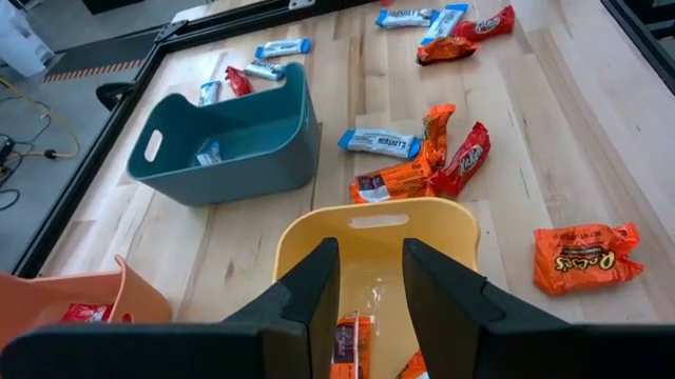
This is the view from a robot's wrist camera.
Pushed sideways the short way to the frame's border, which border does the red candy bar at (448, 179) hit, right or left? right
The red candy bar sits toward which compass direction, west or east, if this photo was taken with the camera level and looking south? west
